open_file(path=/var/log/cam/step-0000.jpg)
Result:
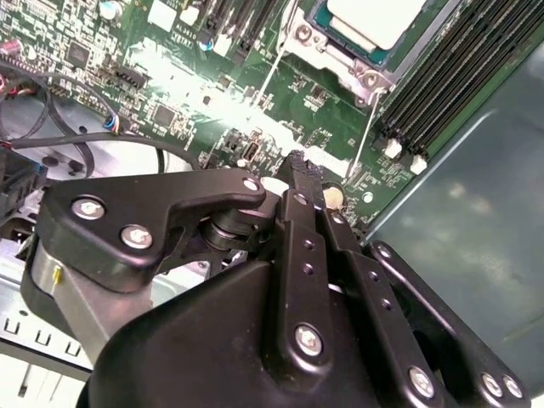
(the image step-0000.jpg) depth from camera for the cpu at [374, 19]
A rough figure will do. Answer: about 7 inches
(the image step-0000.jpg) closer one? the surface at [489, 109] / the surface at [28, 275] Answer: the surface at [28, 275]
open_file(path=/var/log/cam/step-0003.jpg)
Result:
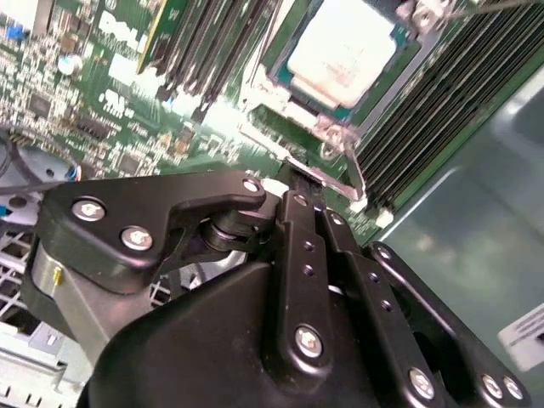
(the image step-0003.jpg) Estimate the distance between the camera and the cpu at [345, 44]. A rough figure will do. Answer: about 6 inches
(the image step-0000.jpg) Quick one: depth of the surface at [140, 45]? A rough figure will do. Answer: about 8 inches
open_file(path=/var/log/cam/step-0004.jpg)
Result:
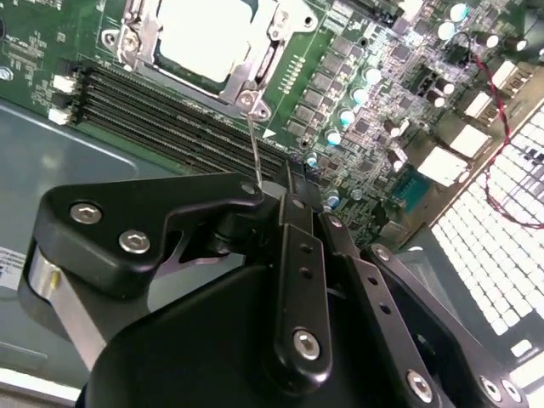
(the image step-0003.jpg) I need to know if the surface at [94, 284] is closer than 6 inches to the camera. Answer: yes
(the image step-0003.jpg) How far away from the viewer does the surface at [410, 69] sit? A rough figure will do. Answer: about 7 inches
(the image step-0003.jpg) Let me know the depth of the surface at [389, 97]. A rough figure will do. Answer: about 7 inches
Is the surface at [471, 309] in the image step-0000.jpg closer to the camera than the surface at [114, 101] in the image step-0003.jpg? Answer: no
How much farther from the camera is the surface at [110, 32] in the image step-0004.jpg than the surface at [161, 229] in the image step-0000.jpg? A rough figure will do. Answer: 4 inches
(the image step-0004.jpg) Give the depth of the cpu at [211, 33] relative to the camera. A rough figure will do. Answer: about 7 inches
